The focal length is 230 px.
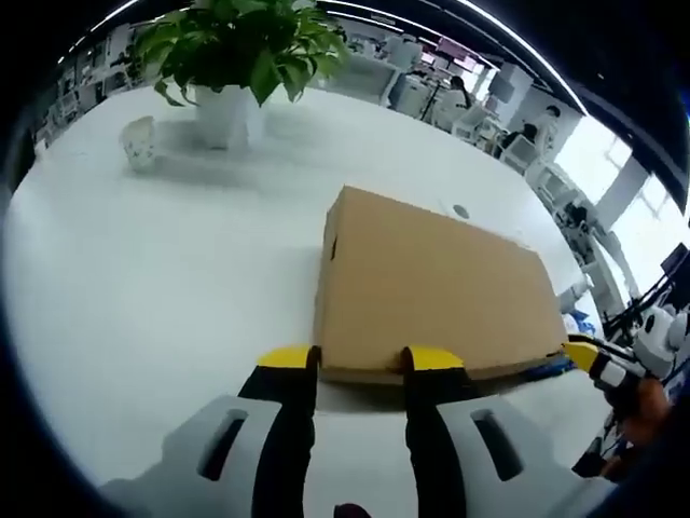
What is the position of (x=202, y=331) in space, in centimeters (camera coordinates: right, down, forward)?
(-14.1, 7.6, 16.8)

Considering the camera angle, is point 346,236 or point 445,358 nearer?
point 445,358

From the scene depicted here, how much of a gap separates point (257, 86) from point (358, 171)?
0.783ft

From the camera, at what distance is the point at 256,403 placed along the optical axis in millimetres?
60

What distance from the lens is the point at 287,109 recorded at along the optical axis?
513mm

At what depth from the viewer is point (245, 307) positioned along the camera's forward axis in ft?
0.649

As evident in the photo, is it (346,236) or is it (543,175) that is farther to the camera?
(543,175)

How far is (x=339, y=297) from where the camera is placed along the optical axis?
0.444 ft

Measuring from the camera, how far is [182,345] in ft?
0.497

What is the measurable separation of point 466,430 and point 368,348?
0.078m

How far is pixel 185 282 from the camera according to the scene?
189 millimetres

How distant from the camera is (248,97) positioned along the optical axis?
10.73 inches

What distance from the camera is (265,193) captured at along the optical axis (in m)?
0.296

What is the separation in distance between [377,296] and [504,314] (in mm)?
123

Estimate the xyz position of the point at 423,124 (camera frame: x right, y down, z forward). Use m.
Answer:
(0.271, -0.495, 0.783)

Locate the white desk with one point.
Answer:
[140,281]

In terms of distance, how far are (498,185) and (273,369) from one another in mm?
813

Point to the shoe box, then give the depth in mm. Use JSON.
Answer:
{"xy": [431, 286], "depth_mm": 156}

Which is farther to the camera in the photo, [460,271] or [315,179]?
[315,179]
